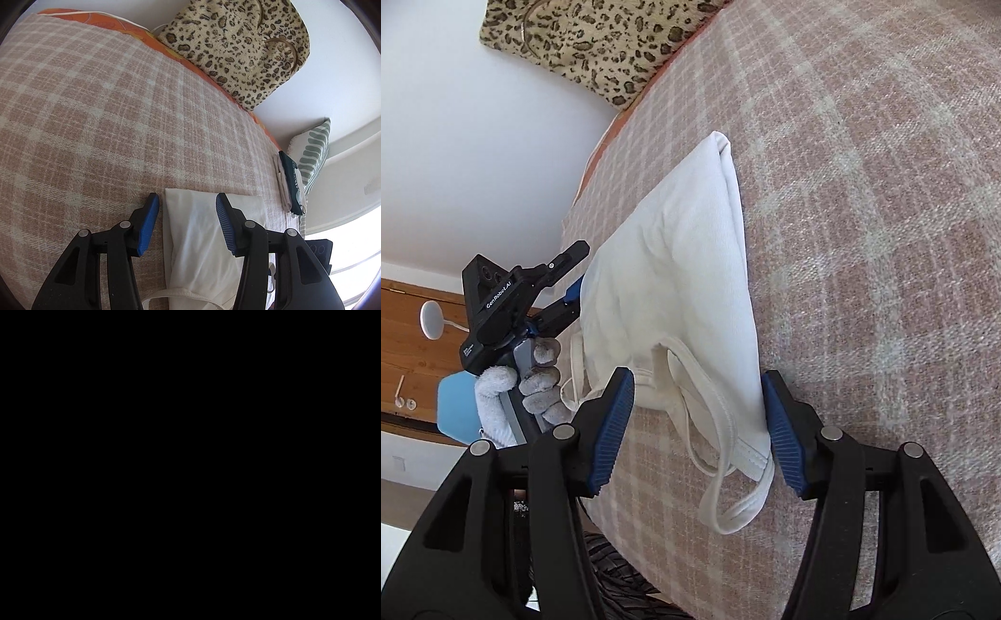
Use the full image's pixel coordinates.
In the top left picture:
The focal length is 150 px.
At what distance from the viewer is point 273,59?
0.283 meters

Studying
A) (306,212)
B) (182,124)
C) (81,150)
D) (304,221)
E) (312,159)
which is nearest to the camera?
(81,150)

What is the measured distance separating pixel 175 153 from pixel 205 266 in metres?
0.118

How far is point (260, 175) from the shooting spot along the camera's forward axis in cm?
30.4

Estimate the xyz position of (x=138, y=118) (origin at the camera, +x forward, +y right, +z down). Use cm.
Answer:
(14.0, -5.0, -4.0)

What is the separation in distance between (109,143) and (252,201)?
0.653 ft

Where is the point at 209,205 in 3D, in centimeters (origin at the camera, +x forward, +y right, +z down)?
(14.1, 2.2, 4.7)

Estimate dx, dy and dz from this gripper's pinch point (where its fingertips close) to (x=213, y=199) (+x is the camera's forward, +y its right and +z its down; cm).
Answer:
(1.9, 2.7, 0.9)

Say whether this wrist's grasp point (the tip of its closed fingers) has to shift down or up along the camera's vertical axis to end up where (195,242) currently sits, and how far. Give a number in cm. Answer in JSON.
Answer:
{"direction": "down", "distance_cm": 3.7}

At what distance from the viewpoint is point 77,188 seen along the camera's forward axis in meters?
0.082

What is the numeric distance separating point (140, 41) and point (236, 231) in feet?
0.972

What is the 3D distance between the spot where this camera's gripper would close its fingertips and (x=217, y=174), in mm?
76

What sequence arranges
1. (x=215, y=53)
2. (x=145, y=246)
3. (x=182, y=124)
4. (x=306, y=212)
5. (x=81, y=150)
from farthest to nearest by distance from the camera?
(x=306, y=212), (x=215, y=53), (x=182, y=124), (x=81, y=150), (x=145, y=246)

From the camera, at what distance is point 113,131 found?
11.7 cm

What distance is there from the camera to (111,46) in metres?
0.143

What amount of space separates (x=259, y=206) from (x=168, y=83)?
0.234 metres

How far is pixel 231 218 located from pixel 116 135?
11.3 centimetres

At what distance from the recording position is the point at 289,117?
595 millimetres

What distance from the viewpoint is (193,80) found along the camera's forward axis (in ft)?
0.819

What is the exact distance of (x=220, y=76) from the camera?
1.037 feet

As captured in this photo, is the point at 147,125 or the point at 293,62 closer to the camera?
the point at 147,125

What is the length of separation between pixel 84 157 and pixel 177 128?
4.34 inches

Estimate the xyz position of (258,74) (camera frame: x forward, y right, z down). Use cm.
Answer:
(33.1, 19.9, -23.5)

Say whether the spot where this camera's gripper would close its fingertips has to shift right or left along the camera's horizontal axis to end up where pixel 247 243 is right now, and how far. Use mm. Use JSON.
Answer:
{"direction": "right", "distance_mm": 32}

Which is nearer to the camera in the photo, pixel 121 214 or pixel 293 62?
pixel 121 214

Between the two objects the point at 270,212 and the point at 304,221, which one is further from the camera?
the point at 304,221

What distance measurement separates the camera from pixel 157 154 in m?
0.140
